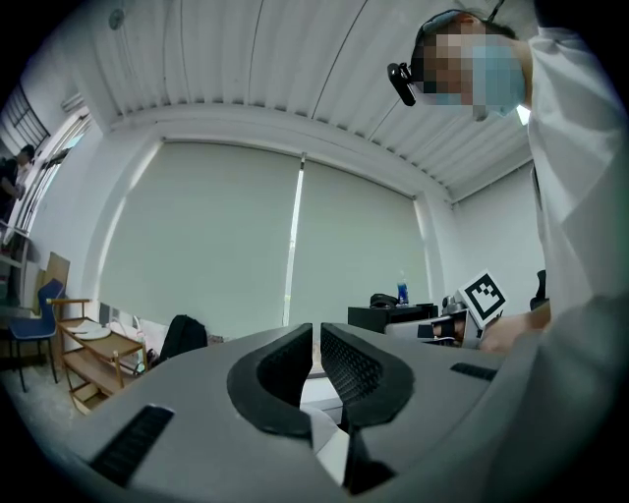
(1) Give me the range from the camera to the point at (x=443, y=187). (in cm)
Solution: Approx. 203.9cm.
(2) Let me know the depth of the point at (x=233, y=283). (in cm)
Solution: Approx. 98.2cm.
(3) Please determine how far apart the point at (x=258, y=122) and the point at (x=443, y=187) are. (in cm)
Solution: Approx. 300.2cm.
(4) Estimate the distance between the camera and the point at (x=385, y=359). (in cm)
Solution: Approx. 5.7cm.
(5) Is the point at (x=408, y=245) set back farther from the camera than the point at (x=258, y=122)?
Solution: Yes.
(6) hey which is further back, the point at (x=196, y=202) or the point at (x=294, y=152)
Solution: The point at (x=294, y=152).
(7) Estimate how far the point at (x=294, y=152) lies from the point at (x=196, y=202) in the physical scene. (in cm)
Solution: Approx. 110.7cm.
